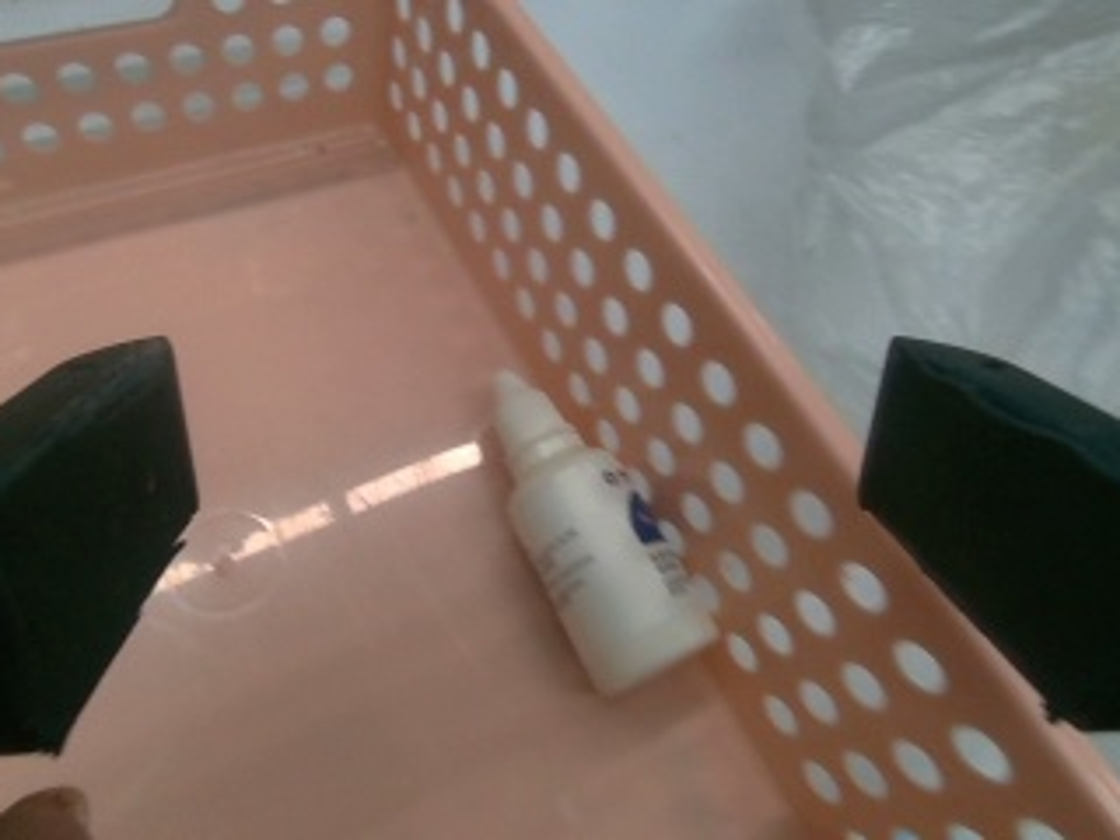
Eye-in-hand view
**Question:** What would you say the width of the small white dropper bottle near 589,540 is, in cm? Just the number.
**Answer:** 3.0

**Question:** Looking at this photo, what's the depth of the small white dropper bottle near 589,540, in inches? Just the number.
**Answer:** 6.7

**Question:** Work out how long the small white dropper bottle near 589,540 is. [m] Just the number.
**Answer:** 0.083

